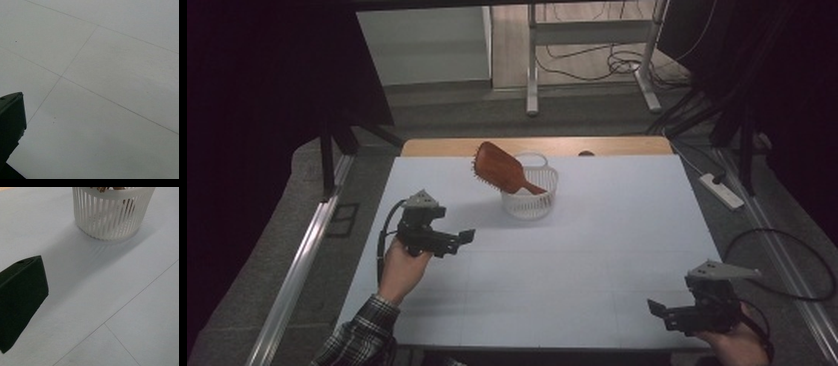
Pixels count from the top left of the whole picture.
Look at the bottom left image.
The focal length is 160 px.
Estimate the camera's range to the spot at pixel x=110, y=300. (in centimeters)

~21.4 cm

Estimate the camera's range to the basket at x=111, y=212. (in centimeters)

~21.6 cm

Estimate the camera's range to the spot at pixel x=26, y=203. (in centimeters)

~30.8 cm

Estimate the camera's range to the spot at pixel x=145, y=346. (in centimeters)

~18.4 cm

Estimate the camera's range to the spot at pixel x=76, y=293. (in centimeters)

~21.8 cm

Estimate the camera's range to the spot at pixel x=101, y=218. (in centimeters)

~22.9 cm

